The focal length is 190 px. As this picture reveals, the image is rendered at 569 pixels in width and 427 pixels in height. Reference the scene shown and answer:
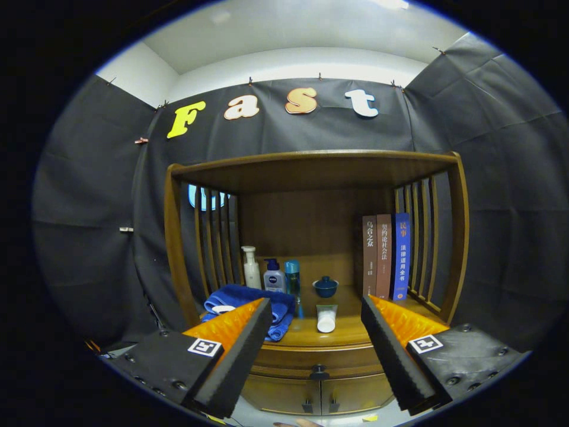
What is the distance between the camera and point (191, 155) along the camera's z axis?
1.105m

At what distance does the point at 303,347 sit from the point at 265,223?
0.484m

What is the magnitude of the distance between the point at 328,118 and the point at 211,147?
2.429 ft

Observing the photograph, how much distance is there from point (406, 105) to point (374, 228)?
125.8 cm

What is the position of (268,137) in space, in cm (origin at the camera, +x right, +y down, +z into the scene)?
(-10.8, -50.5, 105.9)

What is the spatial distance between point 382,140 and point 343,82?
2.060ft

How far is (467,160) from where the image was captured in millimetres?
617

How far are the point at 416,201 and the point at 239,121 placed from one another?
1124 millimetres

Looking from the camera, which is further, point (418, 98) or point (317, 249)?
point (418, 98)

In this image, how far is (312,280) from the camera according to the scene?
64.6 cm

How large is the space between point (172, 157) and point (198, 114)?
15.86 inches

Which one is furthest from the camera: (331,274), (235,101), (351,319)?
(235,101)

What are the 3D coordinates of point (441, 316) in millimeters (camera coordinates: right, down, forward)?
(316, 248, 244)

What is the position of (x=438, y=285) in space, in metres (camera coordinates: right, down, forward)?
(0.803, 0.440, 0.719)

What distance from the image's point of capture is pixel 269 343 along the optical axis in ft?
0.966

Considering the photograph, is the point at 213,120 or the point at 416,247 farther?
the point at 213,120

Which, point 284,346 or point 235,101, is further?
point 235,101

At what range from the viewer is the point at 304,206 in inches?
25.97

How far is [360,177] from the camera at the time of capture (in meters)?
0.439

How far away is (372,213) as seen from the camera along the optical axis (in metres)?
0.611

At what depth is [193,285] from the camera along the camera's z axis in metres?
1.010

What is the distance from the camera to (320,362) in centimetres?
25.4

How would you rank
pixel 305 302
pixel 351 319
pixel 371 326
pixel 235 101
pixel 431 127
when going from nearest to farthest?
pixel 371 326 → pixel 351 319 → pixel 305 302 → pixel 431 127 → pixel 235 101
